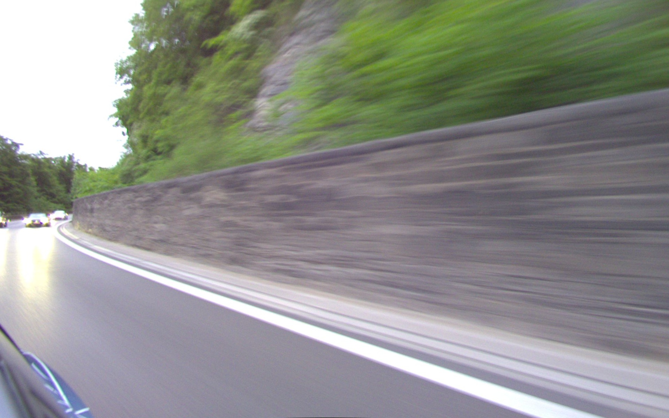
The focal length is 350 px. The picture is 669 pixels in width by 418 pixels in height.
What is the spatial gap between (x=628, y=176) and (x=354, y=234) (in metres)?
3.52

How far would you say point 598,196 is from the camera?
3596 mm

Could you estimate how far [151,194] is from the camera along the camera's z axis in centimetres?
1268

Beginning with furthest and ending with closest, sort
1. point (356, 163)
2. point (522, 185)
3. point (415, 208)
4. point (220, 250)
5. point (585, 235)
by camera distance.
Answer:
point (220, 250), point (356, 163), point (415, 208), point (522, 185), point (585, 235)

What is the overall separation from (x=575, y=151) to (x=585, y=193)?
0.46m

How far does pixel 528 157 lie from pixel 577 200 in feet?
2.22

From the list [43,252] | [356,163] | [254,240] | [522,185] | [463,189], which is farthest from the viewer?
[43,252]

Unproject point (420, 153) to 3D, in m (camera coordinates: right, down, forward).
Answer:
(1.31, -0.76, 5.00)

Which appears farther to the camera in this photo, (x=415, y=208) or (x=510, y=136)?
(x=415, y=208)

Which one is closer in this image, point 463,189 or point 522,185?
point 522,185

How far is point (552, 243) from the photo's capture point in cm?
383

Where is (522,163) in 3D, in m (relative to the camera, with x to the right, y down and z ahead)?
(2.28, -0.50, 4.10)

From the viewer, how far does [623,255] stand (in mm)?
3423

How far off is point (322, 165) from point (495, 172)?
9.83ft

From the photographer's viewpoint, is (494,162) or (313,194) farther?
(313,194)

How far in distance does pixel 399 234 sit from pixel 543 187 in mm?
1945

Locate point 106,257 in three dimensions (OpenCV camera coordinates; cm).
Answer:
(-775, 170, 1211)

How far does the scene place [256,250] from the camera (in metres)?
7.59

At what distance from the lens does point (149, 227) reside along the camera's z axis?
1279cm

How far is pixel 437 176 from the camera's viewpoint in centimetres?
476

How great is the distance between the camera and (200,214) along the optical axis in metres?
9.71

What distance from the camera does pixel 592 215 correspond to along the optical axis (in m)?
3.60

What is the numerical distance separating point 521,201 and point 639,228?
1.07m
